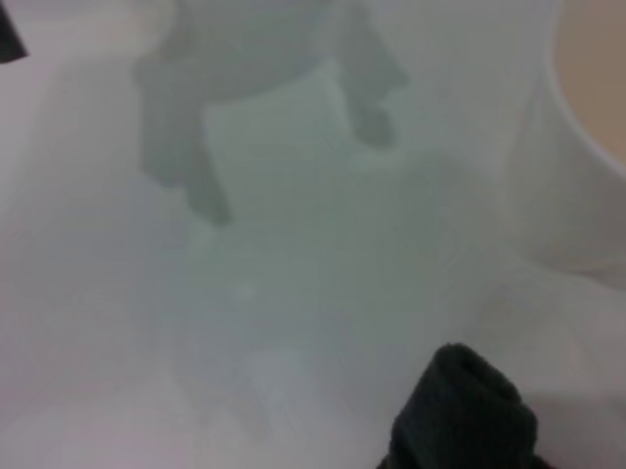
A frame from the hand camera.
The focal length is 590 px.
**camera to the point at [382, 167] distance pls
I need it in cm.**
Close to 23.4 cm.

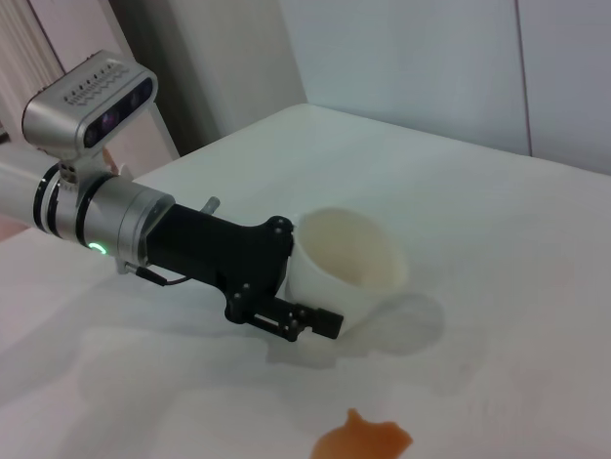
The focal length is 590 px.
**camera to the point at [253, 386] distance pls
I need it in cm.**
Close to 42.2 cm.

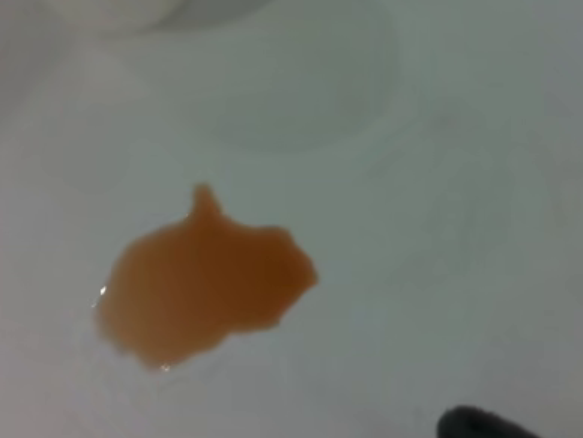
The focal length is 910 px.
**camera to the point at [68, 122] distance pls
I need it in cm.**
Close to 29.8 cm.

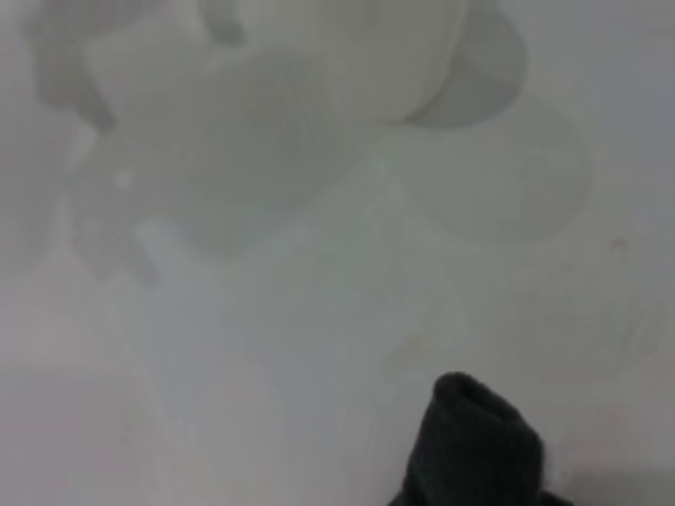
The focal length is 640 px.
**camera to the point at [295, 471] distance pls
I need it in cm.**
Close to 22.6 cm.

